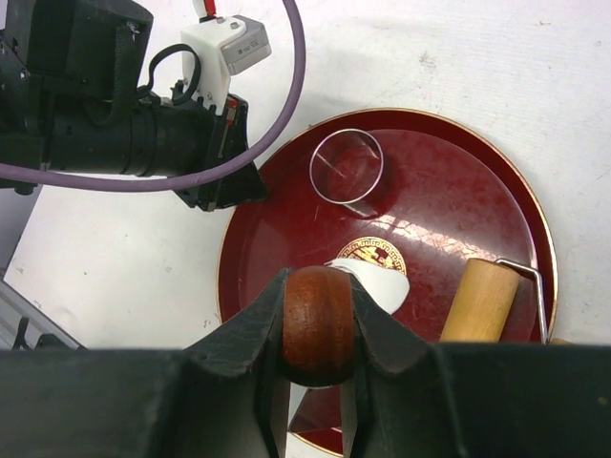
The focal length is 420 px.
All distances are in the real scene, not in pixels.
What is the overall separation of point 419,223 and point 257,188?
15.8 cm

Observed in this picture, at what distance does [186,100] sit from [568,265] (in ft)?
1.07

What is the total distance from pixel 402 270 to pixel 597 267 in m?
0.15

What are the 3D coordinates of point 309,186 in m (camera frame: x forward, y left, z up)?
(0.421, -0.005, 0.043)

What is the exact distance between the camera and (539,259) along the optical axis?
1.027 feet

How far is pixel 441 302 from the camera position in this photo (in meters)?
0.34

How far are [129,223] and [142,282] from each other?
0.266ft

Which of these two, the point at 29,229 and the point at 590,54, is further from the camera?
the point at 29,229

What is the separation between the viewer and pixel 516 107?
13.80 inches

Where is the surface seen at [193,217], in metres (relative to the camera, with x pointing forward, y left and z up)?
(0.487, 0.130, 0.014)

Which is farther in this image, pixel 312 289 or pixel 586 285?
pixel 586 285

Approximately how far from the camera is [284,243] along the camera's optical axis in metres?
0.42

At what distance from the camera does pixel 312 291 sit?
10.2 centimetres

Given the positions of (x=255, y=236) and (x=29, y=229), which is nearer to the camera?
(x=255, y=236)

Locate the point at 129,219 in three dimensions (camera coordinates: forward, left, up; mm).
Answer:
(532, 222, 12)

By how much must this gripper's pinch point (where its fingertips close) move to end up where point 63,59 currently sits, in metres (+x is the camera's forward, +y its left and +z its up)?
(0.091, 0.142, 0.115)

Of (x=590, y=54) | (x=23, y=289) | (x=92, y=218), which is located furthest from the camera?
(x=23, y=289)

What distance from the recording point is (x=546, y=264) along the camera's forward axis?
0.31 meters

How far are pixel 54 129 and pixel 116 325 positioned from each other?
0.32 metres

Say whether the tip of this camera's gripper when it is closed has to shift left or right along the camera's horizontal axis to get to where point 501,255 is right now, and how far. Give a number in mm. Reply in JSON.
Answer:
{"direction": "right", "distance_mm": 157}

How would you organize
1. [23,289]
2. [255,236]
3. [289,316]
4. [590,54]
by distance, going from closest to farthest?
1. [289,316]
2. [590,54]
3. [255,236]
4. [23,289]

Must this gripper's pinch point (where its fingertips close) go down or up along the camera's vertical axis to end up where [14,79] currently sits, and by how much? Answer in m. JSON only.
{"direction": "up", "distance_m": 0.103}

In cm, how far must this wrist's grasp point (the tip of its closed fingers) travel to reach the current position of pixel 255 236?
29.7

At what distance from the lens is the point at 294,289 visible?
4.13 inches

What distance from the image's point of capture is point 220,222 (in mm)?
468

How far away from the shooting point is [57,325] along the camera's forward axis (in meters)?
0.56

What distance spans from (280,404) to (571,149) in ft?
1.09
